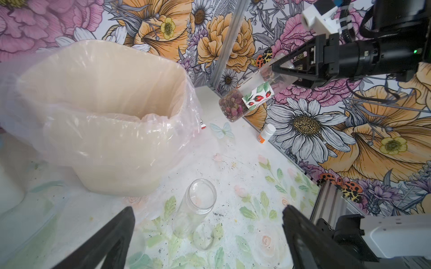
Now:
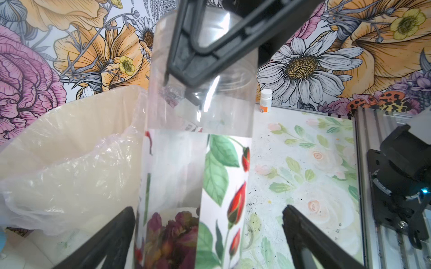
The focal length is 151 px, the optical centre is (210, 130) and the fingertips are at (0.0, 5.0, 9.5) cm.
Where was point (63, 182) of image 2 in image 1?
[104, 135]
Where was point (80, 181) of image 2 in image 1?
[120, 143]
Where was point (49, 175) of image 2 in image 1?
[95, 123]
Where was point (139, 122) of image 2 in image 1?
[184, 114]
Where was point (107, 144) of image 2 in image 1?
[158, 124]
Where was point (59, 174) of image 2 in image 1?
[104, 127]
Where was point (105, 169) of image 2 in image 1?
[146, 145]
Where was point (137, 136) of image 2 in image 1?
[178, 128]
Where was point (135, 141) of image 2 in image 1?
[176, 132]
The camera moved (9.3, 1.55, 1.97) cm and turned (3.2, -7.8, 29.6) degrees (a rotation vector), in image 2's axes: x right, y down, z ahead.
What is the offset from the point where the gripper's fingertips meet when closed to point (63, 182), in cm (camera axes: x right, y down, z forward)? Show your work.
Match in image 1: (104, 135)
Lens distortion: small
With the camera's turn undone = (104, 135) rotated by (-3.2, 7.8, -29.6) degrees = (147, 186)
Parallax in x = 147 - 63 = 84 px
Pixels from centre = 147 - 210 = -63 px
Depth = (focal length * move right - pixels from centre * move ahead) / parallax = (151 * 9.3 - (-63) * 1.97) / 84 = (1404.3 - (-124.11)) / 84 = 1528.41 / 84 = 18.2 cm
Right of the camera ≈ -17.8 cm
Down from the camera ≈ 5.9 cm
Offset = (right, down, depth) - fingertips = (-17.8, 5.9, 18.2) - (0.0, 5.0, 9.5) = (-17.8, 0.9, 8.7) cm
Between the fingers? no
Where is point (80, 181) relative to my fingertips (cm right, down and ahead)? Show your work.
Match in image 1: (120, 143)
Lens distortion: small
With the camera's turn undone = (120, 143) rotated by (-3.2, 7.8, -29.6) degrees = (163, 186)
Parallax in x = 163 - 80 = 83 px
Pixels from centre = 163 - 210 = -47 px
Depth = (focal length * move right - pixels from centre * move ahead) / parallax = (151 * 9.3 - (-47) * 1.97) / 83 = (1404.3 - (-92.59)) / 83 = 1496.89 / 83 = 18.0 cm
Right of the camera ≈ -15.5 cm
Down from the camera ≈ 5.7 cm
Offset = (right, down, depth) - fingertips = (-15.5, 5.7, 18.0) - (0.0, 5.0, 9.5) = (-15.5, 0.7, 8.5) cm
Between the fingers? no
